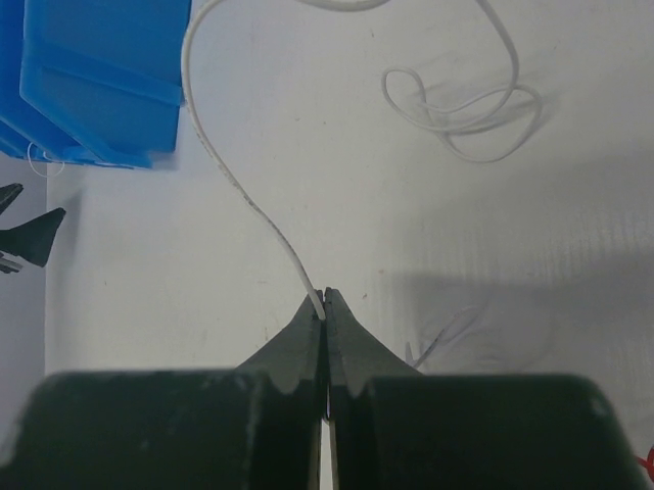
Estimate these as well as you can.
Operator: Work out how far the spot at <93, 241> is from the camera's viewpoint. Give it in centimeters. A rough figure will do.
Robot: 50 cm
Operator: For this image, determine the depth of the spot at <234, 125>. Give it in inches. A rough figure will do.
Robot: 12 in
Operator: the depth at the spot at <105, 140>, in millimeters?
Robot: 305 mm
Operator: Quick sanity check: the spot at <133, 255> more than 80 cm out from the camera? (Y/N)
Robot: N
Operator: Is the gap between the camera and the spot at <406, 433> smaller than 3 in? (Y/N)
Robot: Y
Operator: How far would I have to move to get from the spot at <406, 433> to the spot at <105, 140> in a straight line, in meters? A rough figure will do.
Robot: 0.34 m
